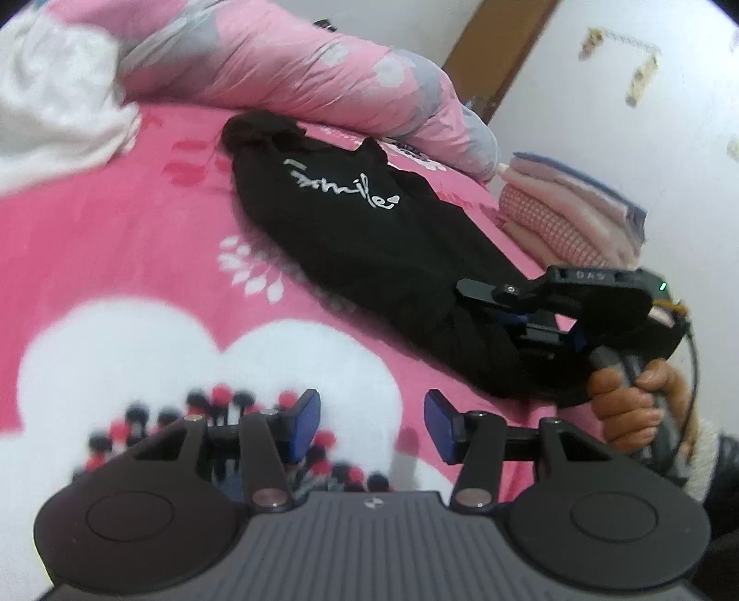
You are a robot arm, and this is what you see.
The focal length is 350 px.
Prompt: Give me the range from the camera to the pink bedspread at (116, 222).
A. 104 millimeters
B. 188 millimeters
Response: B

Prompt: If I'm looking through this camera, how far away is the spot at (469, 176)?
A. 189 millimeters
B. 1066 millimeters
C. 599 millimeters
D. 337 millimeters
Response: B

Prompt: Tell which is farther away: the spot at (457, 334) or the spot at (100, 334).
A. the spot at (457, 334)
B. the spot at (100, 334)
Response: A

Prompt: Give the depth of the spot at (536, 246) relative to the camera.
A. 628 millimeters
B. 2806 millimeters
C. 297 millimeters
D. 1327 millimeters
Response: A

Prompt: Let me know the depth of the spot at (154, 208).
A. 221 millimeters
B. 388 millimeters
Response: A

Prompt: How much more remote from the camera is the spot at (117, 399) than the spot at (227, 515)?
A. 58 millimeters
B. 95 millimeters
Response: A

